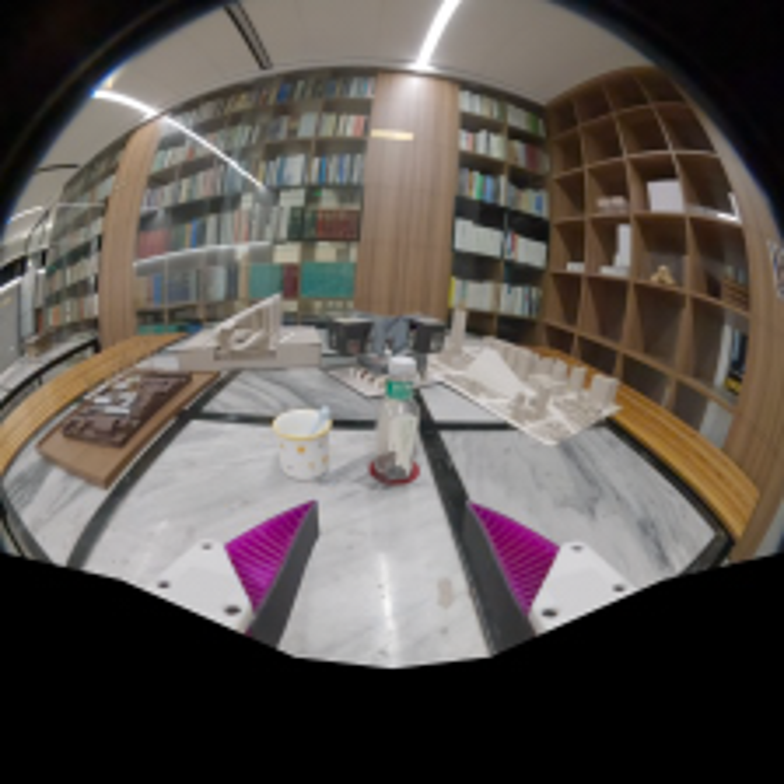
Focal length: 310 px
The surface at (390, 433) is 9.9 centimeters above the table.
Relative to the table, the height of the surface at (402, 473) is 2.4 centimeters.
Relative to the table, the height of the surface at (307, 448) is 6.7 centimeters.
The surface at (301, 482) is 0.0 centimeters above the table.
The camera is 33.2 centimeters above the table.
